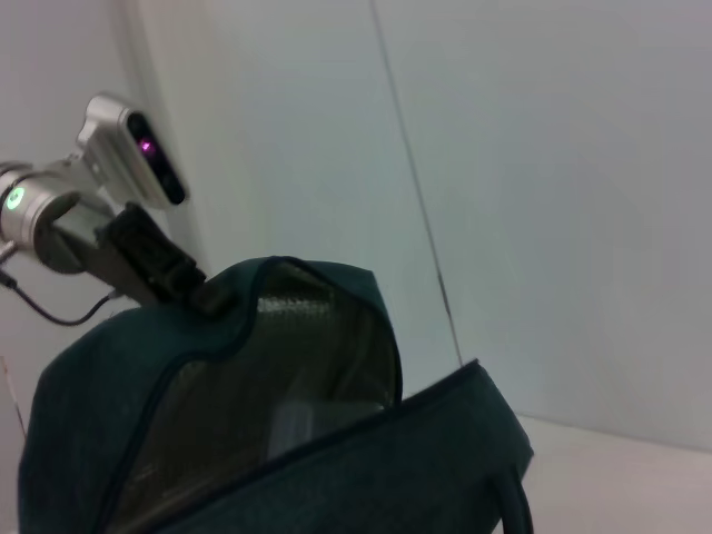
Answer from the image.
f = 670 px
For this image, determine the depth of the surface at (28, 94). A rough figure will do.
49 in.
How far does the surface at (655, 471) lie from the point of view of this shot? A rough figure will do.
21 in.
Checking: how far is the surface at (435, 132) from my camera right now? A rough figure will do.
25 in.
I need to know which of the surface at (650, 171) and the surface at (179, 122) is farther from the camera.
The surface at (179, 122).
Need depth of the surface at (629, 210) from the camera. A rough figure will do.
20 in.
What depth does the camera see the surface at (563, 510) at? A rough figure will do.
21 in.
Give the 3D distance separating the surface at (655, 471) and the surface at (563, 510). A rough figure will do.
3 in.
